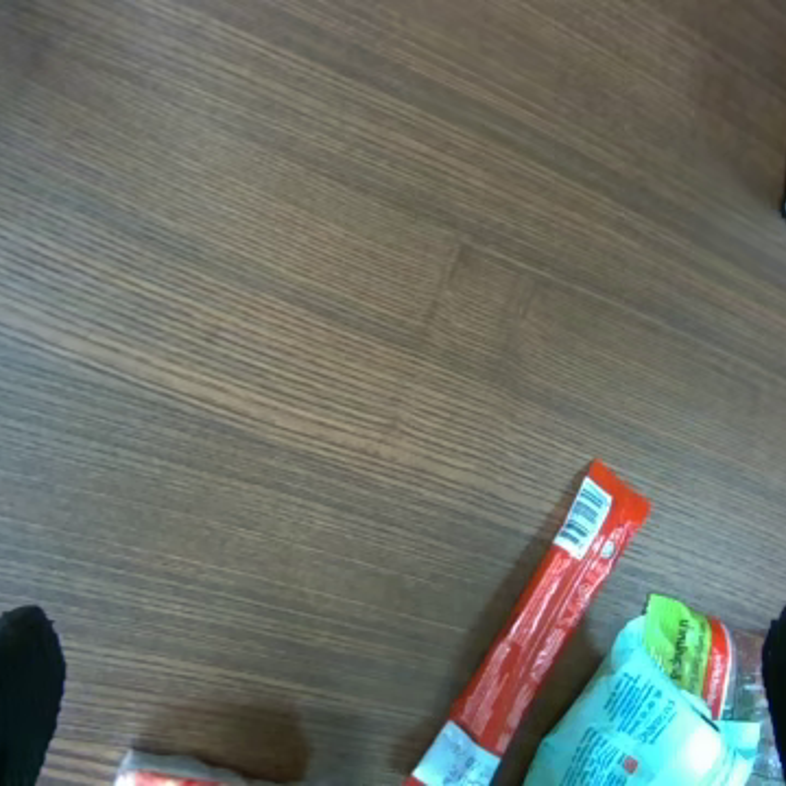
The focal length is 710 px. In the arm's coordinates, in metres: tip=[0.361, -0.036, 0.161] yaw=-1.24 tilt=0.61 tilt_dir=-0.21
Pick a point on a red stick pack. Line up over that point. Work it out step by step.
Red stick pack: at (605, 516)
Where the gripper would land: (251, 512)
Error right in the image ≈ 0.150 m
Error up in the image ≈ -0.006 m
Image right, in the arm's axes = (cos(yaw), sin(yaw)) = (cos(-1.24), sin(-1.24)) = (0.325, -0.946)
Image up, in the arm's axes = (-sin(yaw), cos(yaw)) = (0.946, 0.325)
Move = error right · image right + error up · image up = 0.150 · (0.325, -0.946) + (-0.006) · (0.946, 0.325) = (0.043, -0.144) m
New position = tip + move = (0.361, -0.036) + (0.043, -0.144) = (0.404, -0.180) m
Length of the move = √(0.043² + (-0.144)²) = 0.150 m
Lined up before moving (within 0.02 m)? 0.150 ≥ 0.02, so no
